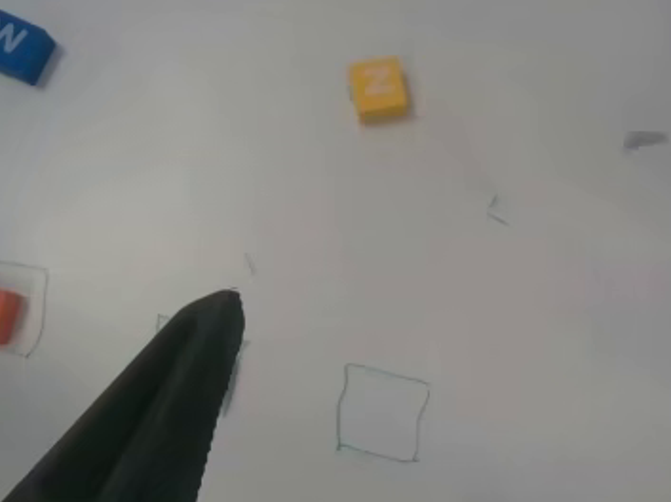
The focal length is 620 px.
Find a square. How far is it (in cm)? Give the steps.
Pixel: (384, 396)
Edge pixels: (339, 405), (418, 420)
Size in the image = √((418 - 339)² + (420 - 405)²) = 80 px
Actual size ≈ 4.6 cm
Distance = focal length × actual size / size in the image = 620 × 4.6 / 80 = 35.6 cm
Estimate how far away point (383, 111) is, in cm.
35.8
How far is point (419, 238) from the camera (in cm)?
36.7
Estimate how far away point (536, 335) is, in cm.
36.9
